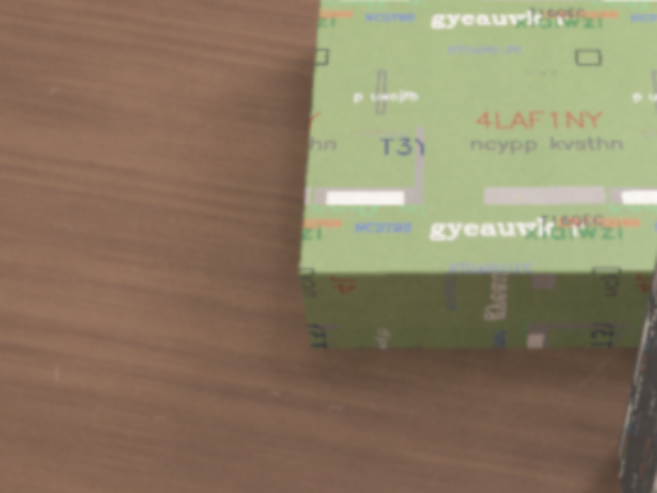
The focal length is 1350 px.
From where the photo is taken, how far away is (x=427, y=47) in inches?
23.77

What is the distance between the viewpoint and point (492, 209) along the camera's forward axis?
0.546m

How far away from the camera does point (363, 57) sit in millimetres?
603

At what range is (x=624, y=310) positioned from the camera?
0.543 meters

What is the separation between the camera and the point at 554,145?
1.851 feet

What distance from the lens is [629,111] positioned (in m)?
0.573

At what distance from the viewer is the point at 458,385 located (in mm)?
561

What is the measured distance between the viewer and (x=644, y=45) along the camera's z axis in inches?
23.46

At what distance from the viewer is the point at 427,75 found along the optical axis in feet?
1.947
